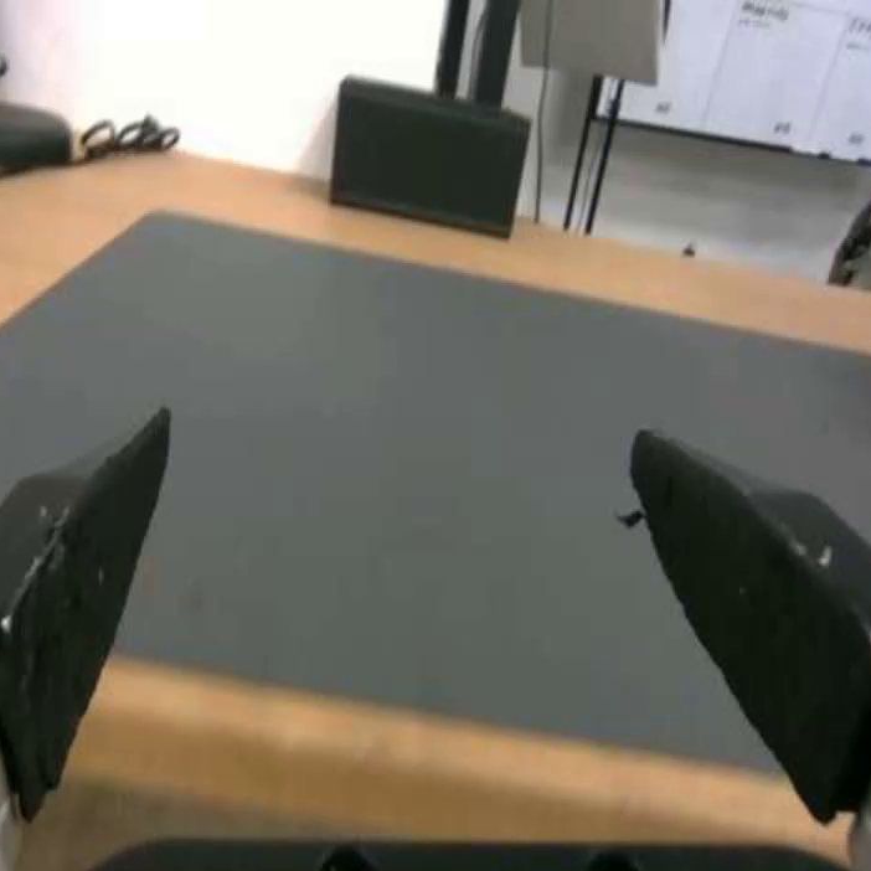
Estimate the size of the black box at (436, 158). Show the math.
Real size ≈ 19.8 cm
Opposite edges: (335, 138), (520, 175)
Apparent size = √((520 − 335)² + (175 − 138)²) = 189 px
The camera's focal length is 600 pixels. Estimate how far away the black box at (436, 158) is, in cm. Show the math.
Depth = focal length × real size ÷ apparent size = 600 × 19.8 ÷ 189 = 62.9 cm
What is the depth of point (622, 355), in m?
0.431
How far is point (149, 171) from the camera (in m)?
0.643
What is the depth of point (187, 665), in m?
0.183
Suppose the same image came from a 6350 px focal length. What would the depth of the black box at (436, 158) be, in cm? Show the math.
Depth = focal length × real size ÷ apparent size = 6350 × 19.8 ÷ 189 = 665.2 cm
